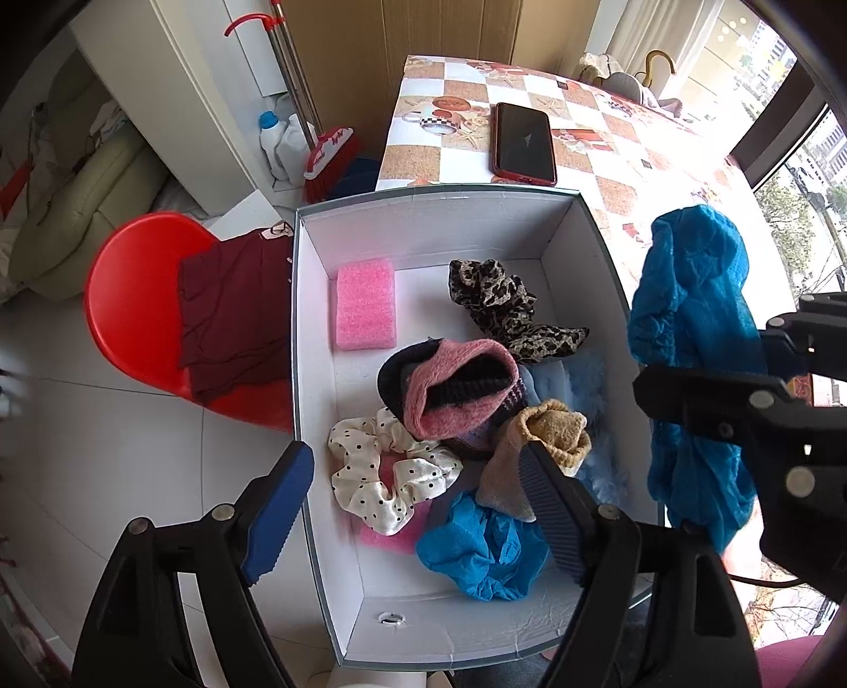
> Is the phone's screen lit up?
No, the phone's screen is dark.
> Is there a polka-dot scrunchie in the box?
Yes, a cream one with dark dots.
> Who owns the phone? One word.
Unknown
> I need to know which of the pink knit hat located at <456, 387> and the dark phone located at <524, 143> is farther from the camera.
the dark phone
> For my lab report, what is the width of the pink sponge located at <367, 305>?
approx. 5.1 cm
